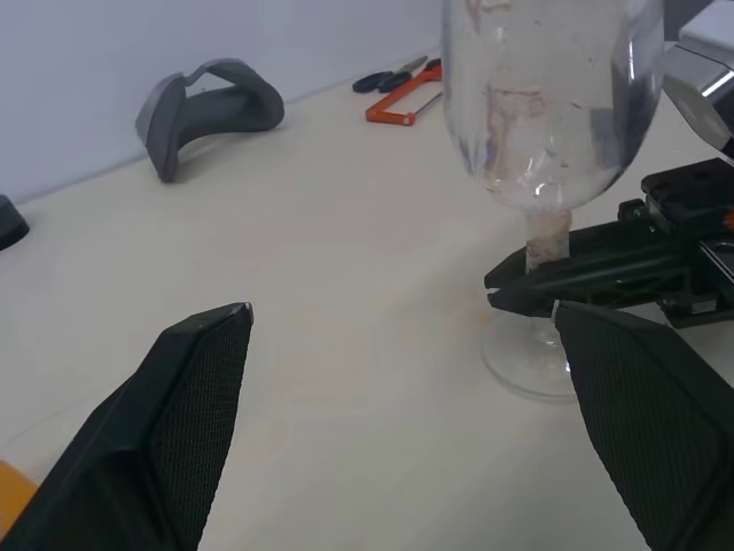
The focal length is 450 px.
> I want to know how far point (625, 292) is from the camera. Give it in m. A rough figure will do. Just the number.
0.17
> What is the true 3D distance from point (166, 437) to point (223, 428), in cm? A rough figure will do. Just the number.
2
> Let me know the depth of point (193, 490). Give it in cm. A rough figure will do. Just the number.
7
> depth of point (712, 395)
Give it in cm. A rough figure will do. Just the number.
6
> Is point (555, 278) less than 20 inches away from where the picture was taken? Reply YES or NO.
YES.
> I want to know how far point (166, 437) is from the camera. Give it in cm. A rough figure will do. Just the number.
6
